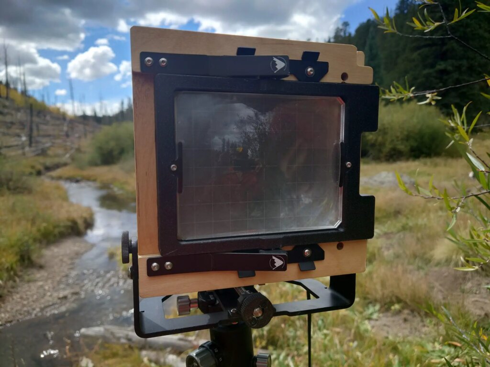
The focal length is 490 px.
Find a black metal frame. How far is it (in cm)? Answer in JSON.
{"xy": [224, 318], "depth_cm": 35.0}
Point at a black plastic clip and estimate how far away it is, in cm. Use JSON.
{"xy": [308, 67], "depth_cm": 33.4}
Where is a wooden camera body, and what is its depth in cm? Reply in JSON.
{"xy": [248, 159], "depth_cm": 33.8}
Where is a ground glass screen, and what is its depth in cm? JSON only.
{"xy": [257, 163], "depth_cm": 34.1}
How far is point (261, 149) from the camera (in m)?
0.34
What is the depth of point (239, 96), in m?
0.33
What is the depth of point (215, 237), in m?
0.33
